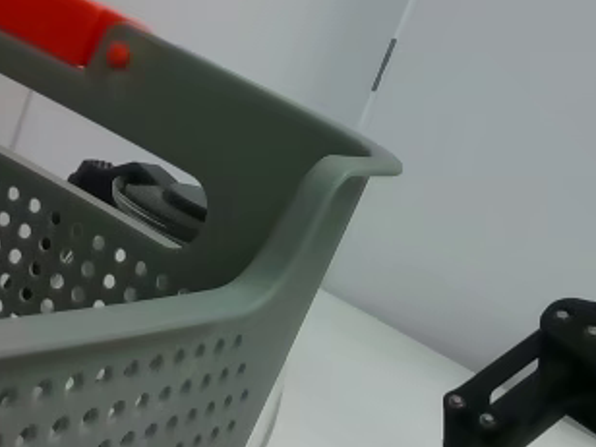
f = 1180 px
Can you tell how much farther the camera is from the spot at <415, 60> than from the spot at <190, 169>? 21.4 in
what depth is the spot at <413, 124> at 37.2 in
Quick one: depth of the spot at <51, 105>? 24.7 in
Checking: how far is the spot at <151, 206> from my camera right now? 20.3 in
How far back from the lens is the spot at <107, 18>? 16.5 in
